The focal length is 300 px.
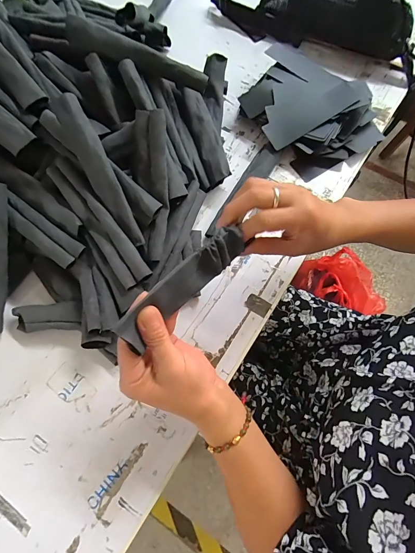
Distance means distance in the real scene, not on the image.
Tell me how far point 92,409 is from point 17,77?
1.351 feet

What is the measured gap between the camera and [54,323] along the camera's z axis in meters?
0.392

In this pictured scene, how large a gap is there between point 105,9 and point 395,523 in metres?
0.875

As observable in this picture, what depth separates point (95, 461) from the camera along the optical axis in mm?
356

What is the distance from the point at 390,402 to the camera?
26.0 centimetres

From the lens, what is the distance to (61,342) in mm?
405

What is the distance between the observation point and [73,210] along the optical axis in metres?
0.387

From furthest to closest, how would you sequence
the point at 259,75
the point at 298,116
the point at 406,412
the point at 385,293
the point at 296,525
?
1. the point at 385,293
2. the point at 259,75
3. the point at 298,116
4. the point at 296,525
5. the point at 406,412

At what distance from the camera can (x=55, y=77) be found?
0.409 metres

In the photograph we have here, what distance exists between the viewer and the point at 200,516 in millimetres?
956

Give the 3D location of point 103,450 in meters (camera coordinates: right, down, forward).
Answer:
(-0.118, 0.200, 0.359)

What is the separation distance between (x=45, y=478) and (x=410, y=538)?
35.8 centimetres

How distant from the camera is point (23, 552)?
0.333 meters

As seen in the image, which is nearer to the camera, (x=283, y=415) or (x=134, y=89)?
(x=134, y=89)

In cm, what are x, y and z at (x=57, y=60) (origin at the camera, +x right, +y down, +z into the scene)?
(-19.9, -29.1, 41.4)

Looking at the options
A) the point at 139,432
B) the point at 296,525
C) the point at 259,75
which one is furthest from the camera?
the point at 259,75

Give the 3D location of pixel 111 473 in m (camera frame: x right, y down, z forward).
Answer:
(-0.106, 0.222, 0.351)

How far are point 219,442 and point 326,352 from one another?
9.50 inches

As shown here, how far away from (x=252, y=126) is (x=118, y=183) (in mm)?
254

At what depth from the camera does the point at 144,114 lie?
361 millimetres

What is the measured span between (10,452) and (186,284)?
0.298m

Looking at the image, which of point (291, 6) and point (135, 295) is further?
point (291, 6)

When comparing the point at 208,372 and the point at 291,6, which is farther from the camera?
the point at 291,6
